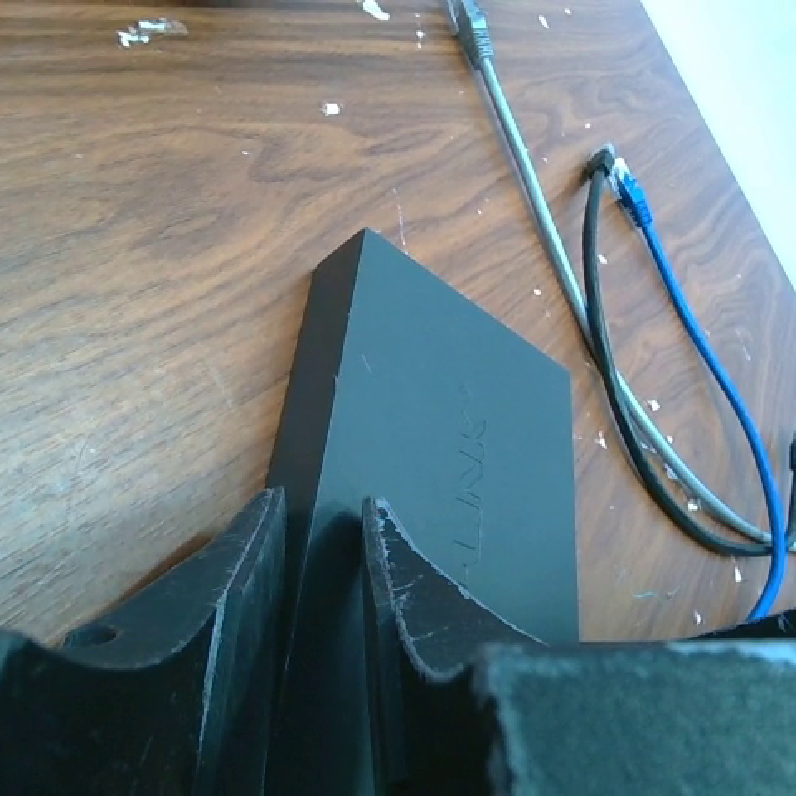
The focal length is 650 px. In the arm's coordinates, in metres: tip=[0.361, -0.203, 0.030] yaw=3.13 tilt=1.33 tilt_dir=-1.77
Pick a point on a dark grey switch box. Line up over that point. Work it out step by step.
Dark grey switch box: pixel (422, 405)
Spot straight below the gripper: (324, 509)
Error right in the image ~ 0.028 m
Error up in the image ~ 0.032 m
Image right, in the arm's axes = (cos(yaw), sin(yaw)) = (cos(3.13), sin(3.13)) = (-1.000, 0.012)
Image up, in the arm's axes = (-sin(yaw), cos(yaw)) = (-0.012, -1.000)
Move = error right * image right + error up * image up = 0.028 * (-1.000, 0.012) + 0.032 * (-0.012, -1.000) = (-0.028, -0.032) m
New position = tip + move = (0.361, -0.203) + (-0.028, -0.032) = (0.333, -0.235) m
Length of the move = sqrt((-0.028)**2 + (-0.032)**2) = 0.043 m
Lined up before moving (within 0.02 m)? 0.043 >= 0.02, so no
